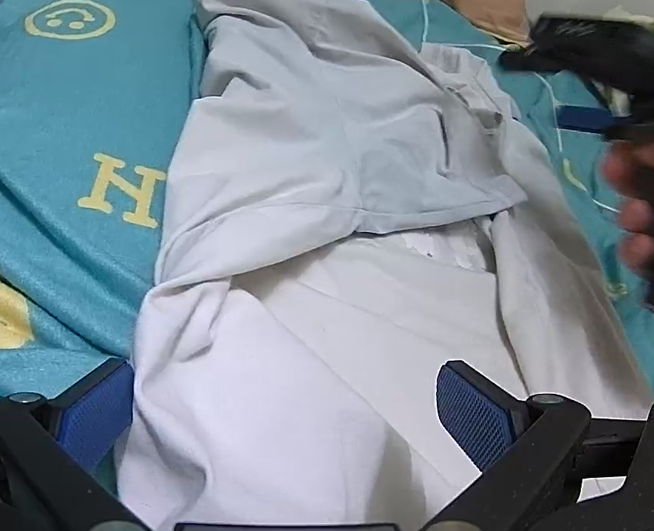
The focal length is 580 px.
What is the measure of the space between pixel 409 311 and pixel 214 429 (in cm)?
14.7

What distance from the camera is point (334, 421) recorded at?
20.1 cm

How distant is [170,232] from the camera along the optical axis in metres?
0.26

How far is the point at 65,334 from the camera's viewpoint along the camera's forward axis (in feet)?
0.70

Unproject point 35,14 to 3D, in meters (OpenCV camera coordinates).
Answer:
(-0.234, -0.202, 0.393)

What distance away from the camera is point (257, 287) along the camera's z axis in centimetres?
26.0

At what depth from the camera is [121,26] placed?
0.41 meters

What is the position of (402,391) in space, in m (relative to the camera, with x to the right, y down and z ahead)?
(0.034, 0.056, 0.254)

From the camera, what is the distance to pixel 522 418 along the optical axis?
0.10 metres

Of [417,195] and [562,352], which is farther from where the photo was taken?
[417,195]

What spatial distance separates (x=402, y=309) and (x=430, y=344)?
2.5 cm

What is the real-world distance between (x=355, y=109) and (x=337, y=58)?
58 millimetres

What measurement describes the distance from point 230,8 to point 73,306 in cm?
29.1

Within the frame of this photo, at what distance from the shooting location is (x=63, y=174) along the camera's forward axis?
11.13 inches

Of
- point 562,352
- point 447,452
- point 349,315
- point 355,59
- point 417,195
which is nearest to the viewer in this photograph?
point 447,452

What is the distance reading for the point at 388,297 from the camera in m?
0.30

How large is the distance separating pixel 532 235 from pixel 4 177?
12.97 inches

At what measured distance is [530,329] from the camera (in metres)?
0.32

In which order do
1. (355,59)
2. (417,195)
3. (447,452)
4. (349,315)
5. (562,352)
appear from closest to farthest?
(447,452) → (349,315) → (562,352) → (417,195) → (355,59)

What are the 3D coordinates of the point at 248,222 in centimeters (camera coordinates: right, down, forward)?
(-3.7, -2.1, 27.5)

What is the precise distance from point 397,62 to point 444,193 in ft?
0.46

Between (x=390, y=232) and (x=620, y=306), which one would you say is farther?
(x=620, y=306)
